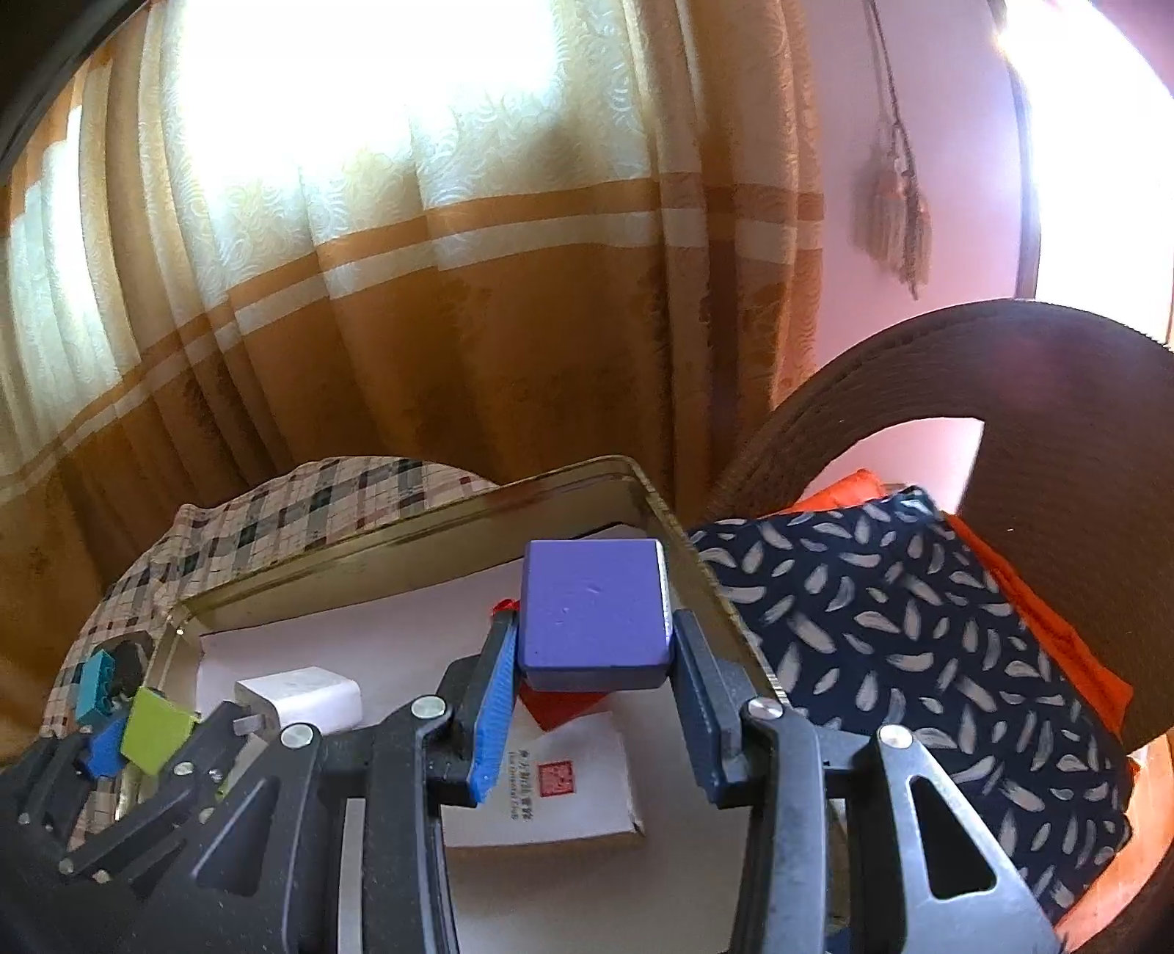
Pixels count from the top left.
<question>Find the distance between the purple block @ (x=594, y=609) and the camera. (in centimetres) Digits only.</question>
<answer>11.2</answer>
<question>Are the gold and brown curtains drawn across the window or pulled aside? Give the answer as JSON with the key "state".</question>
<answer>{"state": "drawn across"}</answer>
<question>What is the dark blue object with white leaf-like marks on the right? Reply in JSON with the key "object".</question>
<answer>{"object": "cushion or folded fabric"}</answer>
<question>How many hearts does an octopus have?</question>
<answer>An octopus has three hearts.</answer>
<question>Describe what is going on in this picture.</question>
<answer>A black gripper with blue pads is holding up an object above a shallow tin with a few small items in it. Behind it, gold and brown curtains hang across a bright window. A brown woven chair with patterned fabric on it stands to the right.</answer>
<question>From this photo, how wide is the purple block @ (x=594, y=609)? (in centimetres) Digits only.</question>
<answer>3.8</answer>
